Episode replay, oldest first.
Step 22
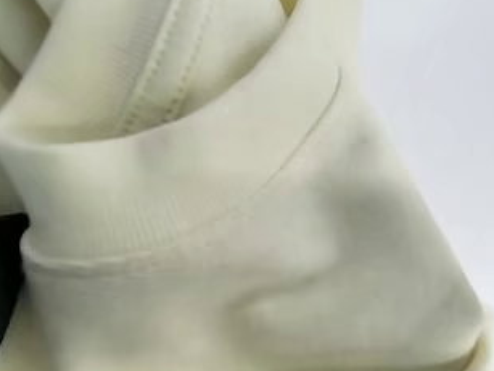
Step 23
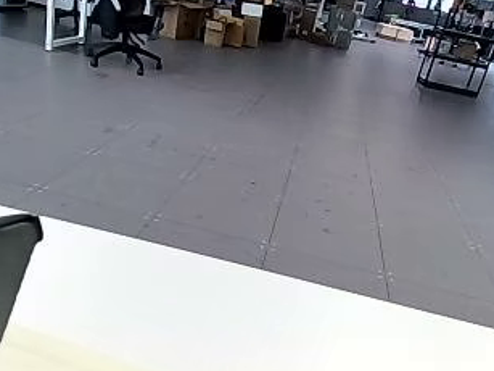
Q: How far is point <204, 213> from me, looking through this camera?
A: 77 in
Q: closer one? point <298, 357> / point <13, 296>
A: Point <13, 296>
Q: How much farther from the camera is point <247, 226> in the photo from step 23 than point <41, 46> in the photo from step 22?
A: 72 in
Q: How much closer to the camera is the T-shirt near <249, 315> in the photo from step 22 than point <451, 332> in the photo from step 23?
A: 14 in
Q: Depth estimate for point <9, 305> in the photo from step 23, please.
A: 3 in
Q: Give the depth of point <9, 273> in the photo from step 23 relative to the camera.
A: 3 in
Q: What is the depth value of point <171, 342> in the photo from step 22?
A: 4 in
